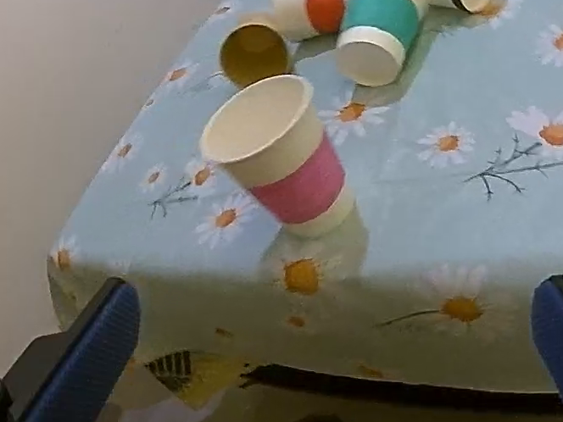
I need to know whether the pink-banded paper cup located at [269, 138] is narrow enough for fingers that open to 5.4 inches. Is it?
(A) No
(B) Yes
B
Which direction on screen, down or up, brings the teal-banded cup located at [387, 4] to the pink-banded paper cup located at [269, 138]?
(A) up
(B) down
B
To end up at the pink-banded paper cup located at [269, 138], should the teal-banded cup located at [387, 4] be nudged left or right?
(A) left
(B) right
A
